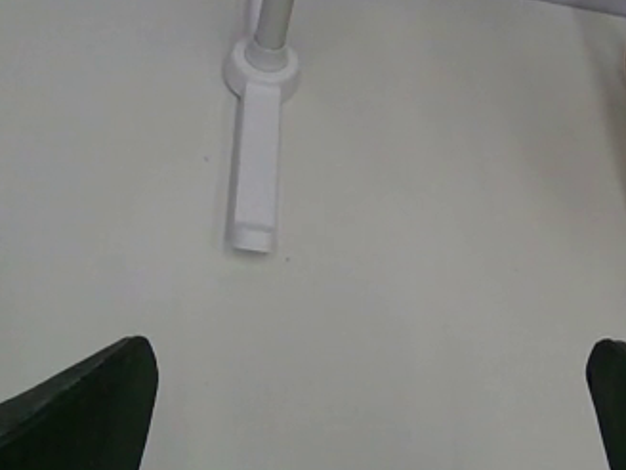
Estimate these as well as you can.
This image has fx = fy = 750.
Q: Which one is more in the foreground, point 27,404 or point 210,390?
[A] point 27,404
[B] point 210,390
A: [A]
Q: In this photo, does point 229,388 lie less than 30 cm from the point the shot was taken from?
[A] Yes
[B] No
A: [B]
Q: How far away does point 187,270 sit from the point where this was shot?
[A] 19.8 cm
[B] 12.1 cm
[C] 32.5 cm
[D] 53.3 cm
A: [D]
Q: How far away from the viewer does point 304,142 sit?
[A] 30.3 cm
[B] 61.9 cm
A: [B]
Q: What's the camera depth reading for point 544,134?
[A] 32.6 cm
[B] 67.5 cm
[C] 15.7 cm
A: [B]
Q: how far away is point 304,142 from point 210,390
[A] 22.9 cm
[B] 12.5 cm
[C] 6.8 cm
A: [A]
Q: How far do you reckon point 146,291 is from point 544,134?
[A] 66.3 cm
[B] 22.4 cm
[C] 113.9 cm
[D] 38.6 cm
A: [D]
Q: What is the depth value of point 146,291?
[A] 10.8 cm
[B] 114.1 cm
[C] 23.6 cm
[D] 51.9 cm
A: [D]
